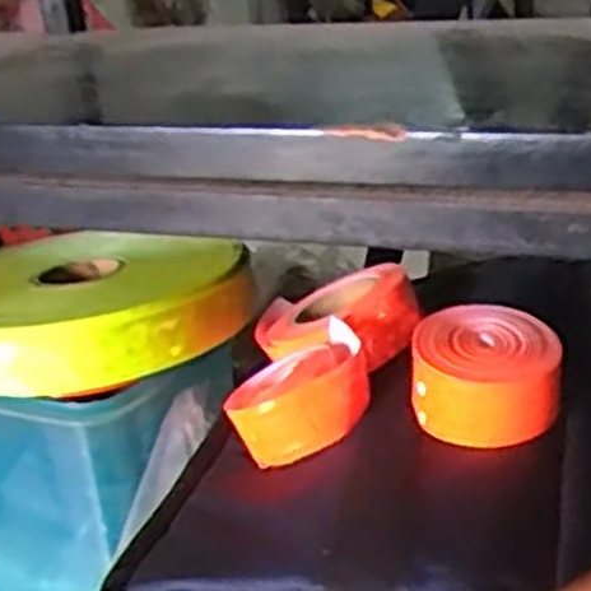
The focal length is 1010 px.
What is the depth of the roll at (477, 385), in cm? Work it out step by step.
Endpoints: (410, 377), (561, 376)
Real span ≈ 5.6 cm
Span in the image = √((561 − 410)² + (377 − 376)²) = 151 px
Depth = focal length × real span / span in the image = 1010 × 5.6 / 151 = 37.5 cm
